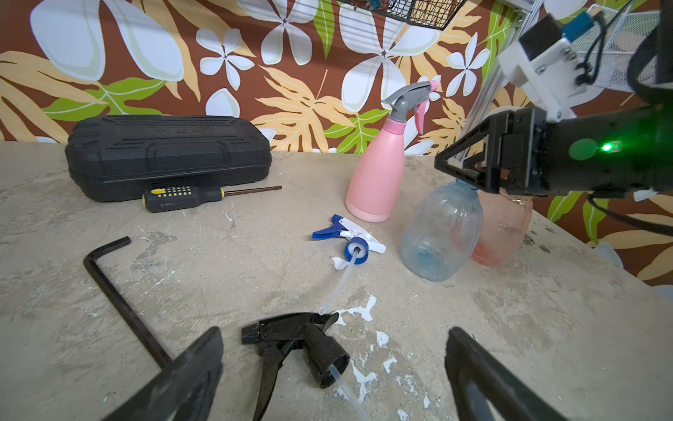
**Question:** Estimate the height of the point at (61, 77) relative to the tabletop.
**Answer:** 86 millimeters

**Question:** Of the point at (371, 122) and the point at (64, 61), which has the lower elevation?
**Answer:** the point at (371, 122)

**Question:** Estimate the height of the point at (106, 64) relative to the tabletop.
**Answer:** 113 millimeters

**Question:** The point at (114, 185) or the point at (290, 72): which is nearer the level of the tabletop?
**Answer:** the point at (114, 185)

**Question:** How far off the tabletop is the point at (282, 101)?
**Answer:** 91 millimeters

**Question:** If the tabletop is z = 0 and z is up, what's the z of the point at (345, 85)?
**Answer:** 140 millimeters

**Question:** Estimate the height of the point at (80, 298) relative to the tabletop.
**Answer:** 0 millimeters

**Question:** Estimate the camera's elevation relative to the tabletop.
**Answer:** 227 millimeters

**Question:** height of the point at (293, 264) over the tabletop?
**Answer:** 0 millimeters

